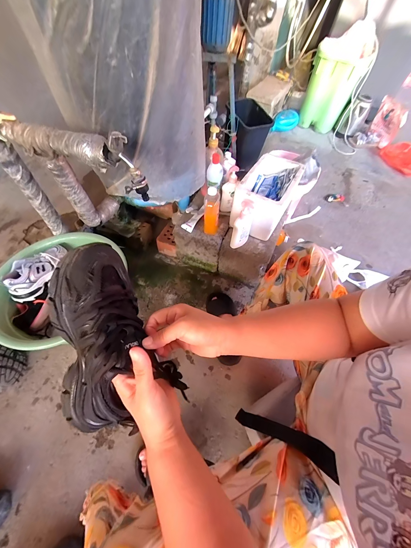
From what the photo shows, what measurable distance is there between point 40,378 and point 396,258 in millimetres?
1539

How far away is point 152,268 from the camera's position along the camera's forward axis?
3.385 ft

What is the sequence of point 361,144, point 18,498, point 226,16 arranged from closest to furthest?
point 18,498
point 226,16
point 361,144

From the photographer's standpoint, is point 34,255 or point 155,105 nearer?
point 155,105

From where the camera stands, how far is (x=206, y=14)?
94.6 cm

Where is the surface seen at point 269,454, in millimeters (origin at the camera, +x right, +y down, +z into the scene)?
(102, 287, 359)

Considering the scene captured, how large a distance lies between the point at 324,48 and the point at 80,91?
56.23 inches

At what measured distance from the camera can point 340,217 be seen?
1212mm

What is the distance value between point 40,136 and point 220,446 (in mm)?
926

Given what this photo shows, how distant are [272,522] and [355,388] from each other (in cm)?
19.3

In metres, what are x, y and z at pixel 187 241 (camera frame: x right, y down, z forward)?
(-0.070, -0.127, 0.886)

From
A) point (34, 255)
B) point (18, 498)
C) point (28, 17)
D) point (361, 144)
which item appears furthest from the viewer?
point (361, 144)

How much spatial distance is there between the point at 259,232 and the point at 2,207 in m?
1.324

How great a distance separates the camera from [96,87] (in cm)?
53.2

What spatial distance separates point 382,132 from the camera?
53.44 inches

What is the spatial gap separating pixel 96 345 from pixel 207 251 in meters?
0.677

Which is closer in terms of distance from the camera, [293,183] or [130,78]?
[130,78]

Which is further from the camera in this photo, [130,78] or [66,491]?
[66,491]

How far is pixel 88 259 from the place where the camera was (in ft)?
0.898

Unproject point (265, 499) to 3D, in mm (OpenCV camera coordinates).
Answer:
(79, 296, 296)

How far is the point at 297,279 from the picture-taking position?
60.4cm

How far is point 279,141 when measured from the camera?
153.7 centimetres

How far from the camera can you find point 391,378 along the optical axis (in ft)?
0.758
